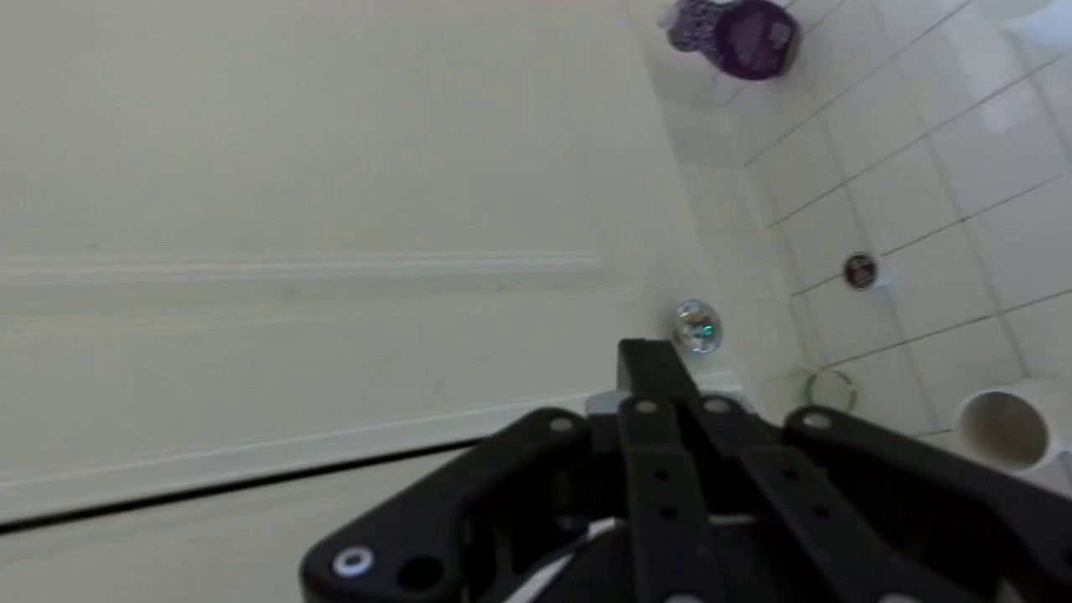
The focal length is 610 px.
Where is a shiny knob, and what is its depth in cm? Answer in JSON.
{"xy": [696, 327], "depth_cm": 34.5}
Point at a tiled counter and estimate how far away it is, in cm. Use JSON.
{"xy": [904, 159], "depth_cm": 74.9}
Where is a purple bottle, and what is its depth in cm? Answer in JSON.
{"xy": [753, 38], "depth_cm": 83.5}
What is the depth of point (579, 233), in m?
0.34
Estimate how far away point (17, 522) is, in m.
0.20
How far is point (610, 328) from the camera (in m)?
0.33
